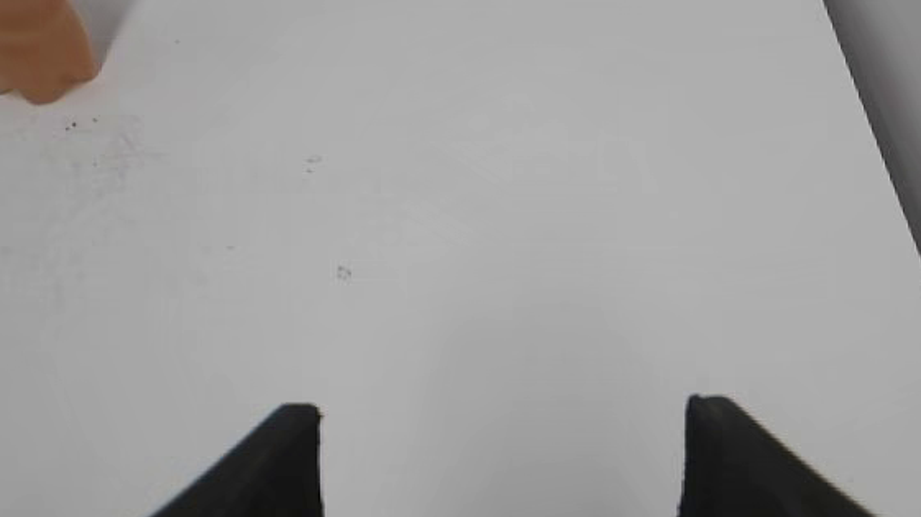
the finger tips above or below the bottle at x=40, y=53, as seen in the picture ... Below
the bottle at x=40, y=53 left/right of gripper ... Left
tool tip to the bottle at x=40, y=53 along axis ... 370 millimeters
